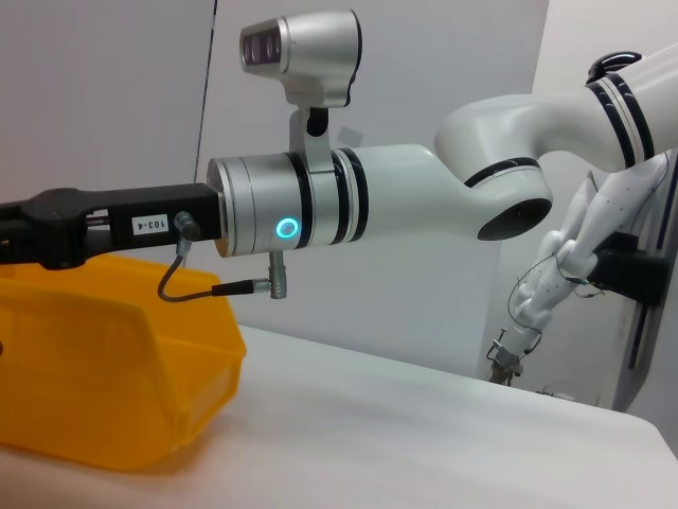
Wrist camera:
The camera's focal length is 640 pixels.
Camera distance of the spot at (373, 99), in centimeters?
78.9 centimeters
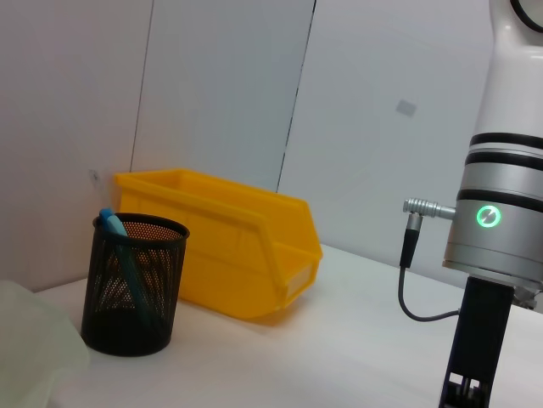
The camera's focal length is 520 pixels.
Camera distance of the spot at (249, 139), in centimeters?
83.9 centimeters
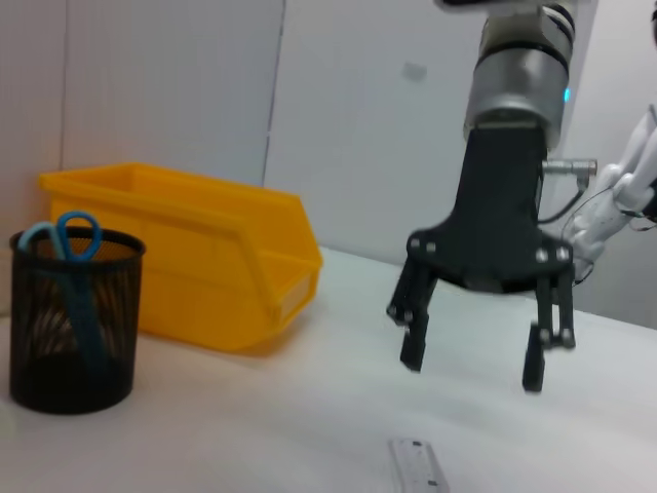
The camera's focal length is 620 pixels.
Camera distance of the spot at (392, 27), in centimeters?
83.2 centimeters
